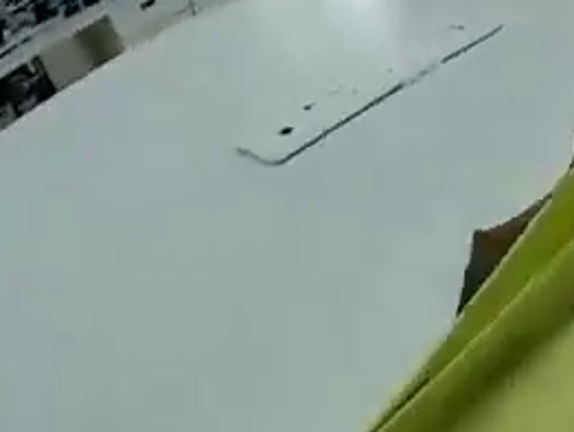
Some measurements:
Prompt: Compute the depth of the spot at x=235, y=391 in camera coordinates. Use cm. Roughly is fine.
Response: 18

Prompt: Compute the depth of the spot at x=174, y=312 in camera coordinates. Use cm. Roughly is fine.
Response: 22

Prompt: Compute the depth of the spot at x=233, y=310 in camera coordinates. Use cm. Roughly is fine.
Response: 21

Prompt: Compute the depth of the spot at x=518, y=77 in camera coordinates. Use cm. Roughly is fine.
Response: 31

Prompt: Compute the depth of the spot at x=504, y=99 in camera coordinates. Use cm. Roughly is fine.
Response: 29

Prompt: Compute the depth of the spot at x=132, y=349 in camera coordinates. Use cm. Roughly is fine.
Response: 21

